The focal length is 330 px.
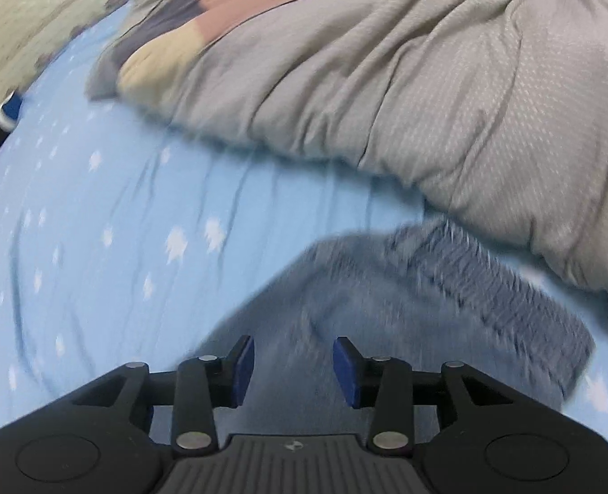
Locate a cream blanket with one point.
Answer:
(5, 26)

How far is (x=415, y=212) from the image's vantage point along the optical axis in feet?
0.938

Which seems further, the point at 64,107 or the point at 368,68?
the point at 64,107

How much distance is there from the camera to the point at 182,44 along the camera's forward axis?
0.974 feet

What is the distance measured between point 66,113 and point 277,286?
688mm

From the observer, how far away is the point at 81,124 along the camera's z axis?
0.508 metres

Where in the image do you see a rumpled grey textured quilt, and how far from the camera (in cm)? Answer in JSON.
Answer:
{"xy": [454, 94], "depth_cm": 21.1}

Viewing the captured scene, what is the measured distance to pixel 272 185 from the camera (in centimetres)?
33.3

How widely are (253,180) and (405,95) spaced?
7.01 inches

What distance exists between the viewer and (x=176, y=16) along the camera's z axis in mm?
361

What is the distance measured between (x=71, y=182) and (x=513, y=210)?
1.922 feet

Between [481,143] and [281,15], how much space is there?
218 millimetres

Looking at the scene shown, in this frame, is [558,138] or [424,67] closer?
[558,138]

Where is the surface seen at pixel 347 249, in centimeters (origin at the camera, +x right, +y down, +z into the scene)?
(2.9, 0.2, 22.4)

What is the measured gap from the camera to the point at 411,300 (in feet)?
0.651

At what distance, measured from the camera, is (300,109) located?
0.269m

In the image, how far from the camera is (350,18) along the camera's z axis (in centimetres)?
24.5

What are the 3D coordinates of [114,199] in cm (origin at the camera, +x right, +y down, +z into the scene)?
(-25.1, -6.6, 39.2)

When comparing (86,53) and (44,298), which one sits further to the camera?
(86,53)
